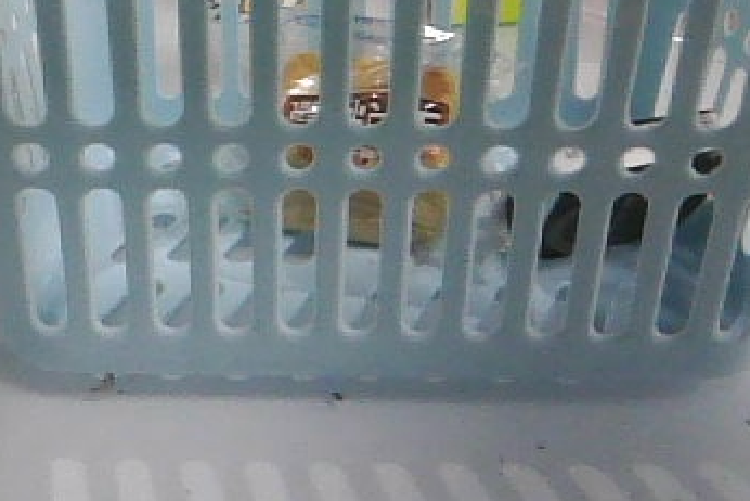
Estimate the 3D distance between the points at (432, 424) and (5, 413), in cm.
13.6
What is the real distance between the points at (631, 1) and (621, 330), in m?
0.111
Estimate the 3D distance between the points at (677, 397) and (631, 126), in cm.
10.6
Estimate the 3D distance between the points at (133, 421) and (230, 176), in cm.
9.1
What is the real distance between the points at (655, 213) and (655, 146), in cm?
2.3
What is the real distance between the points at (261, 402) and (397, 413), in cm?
4.4
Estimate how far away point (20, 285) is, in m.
0.328
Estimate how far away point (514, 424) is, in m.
0.335
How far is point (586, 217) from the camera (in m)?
0.310
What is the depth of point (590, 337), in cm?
33.1
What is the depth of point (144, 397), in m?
0.347
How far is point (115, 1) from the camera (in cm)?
28.1
